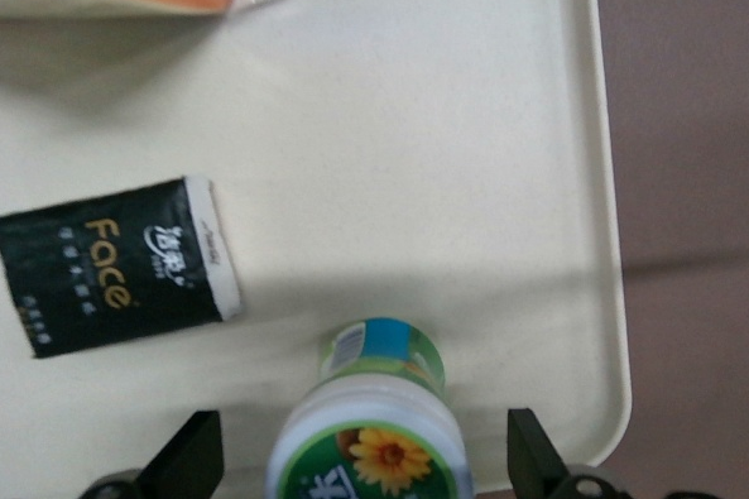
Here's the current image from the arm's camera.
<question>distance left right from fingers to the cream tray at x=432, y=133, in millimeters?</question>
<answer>23 millimeters right, roughly.</answer>
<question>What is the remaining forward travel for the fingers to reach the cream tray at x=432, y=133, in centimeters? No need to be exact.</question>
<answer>Roughly 5 centimeters ahead of the tips.</answer>
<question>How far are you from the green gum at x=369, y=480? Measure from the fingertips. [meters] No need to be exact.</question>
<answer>I estimate 0.03 meters.</answer>
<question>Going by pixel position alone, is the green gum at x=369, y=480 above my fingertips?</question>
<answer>No.</answer>
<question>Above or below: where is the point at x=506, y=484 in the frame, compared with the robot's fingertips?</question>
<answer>In the frame, the point at x=506, y=484 is below the robot's fingertips.</answer>
